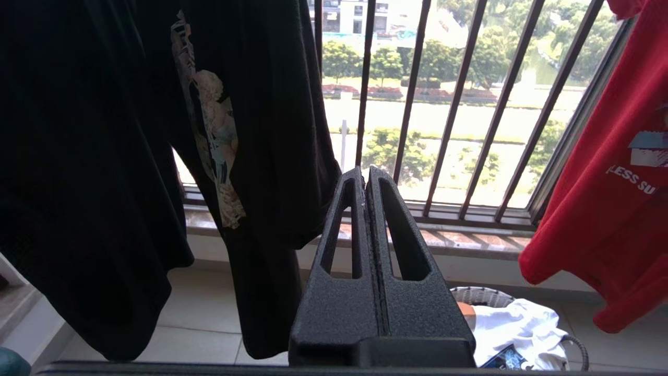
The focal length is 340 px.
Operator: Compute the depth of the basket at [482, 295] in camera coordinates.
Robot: Around 37.9 inches.
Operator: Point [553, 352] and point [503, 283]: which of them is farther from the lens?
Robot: Point [503, 283].
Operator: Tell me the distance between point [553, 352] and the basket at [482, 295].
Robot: Around 8.2 inches.
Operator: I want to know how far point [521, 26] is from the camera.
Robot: Around 34.0 inches.
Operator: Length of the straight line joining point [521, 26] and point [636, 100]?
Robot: Around 21.3 inches.
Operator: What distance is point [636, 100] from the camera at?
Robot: Around 16.9 inches.
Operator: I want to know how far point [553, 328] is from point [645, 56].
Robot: Around 27.4 inches.
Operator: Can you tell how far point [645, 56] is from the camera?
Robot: Around 16.6 inches.
